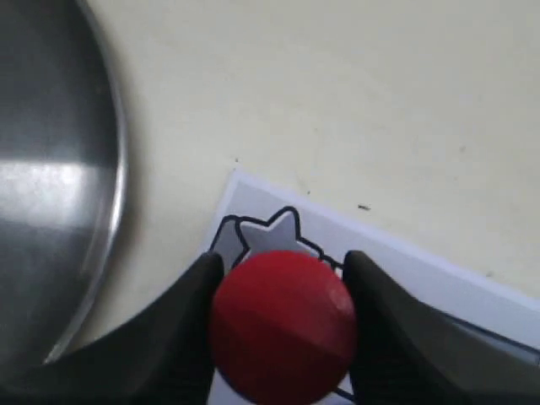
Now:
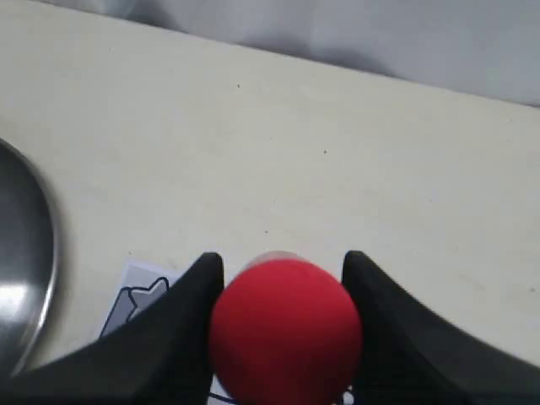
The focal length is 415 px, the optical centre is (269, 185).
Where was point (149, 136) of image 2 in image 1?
out of view
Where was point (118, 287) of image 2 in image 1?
[220, 213]
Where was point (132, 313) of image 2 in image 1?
[241, 257]
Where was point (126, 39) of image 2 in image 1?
out of view
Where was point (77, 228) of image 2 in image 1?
[155, 113]
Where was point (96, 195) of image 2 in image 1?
[184, 62]
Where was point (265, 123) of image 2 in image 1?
out of view
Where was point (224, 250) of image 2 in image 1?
[390, 174]
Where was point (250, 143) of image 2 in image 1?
out of view
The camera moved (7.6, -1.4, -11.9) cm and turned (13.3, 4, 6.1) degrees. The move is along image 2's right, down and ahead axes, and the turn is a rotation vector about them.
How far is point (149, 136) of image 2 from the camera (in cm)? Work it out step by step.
In image 1: out of view, so can't triangulate
Depth by eye ≈ 34.8 cm
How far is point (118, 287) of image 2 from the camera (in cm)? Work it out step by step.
In image 1: (220, 213)
Lens distortion: small
With the camera's turn undone = (220, 213) rotated by (-13.3, -4, -6.1) degrees = (196, 321)
Disparity in x = 196 - 118 = 78 px
Pixels from centre = 196 - 269 = -73 px
Depth = (focal length * move right - pixels from centre * move ahead) / disparity = (415 * 7.6 - (-73) * (-11.9)) / 78 = (3154 - 868.7) / 78 = 2285.3 / 78 = 29.3 cm
